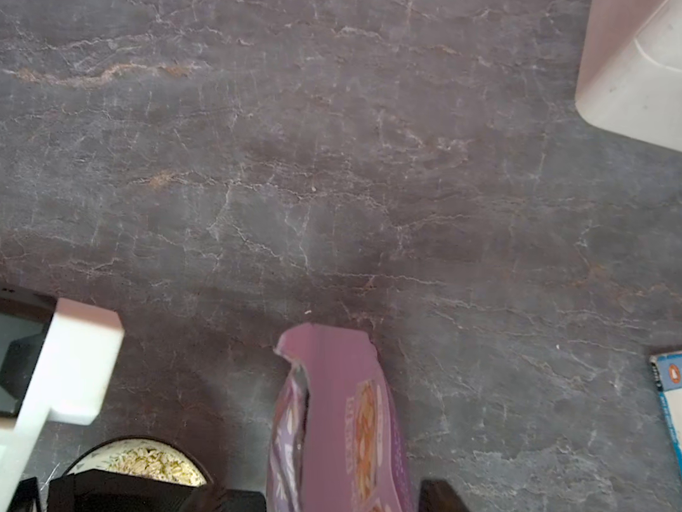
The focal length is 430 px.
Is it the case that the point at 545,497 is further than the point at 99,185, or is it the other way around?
the point at 99,185

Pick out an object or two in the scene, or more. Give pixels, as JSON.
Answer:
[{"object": "lilac pouch", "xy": [347, 451]}]

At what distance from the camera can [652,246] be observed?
353 millimetres

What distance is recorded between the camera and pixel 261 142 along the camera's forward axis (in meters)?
0.37

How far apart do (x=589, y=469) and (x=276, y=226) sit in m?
0.29

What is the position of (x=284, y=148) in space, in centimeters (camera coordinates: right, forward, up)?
(-5.0, 36.8, 8.6)

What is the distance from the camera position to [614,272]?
348mm

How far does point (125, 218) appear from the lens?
1.151 feet

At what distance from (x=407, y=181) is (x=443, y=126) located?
5.7cm

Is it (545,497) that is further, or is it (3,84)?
(3,84)

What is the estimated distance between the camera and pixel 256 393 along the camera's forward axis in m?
0.32

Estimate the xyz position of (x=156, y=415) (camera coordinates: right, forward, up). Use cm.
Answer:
(-14.1, 31.6, -11.3)

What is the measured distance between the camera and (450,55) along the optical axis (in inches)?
15.37

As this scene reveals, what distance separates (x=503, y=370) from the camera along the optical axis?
0.33 meters

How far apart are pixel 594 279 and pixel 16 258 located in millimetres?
469

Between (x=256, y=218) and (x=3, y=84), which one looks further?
(x=3, y=84)

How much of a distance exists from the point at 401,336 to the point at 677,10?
10.16 inches

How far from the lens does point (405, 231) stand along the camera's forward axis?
13.89 inches
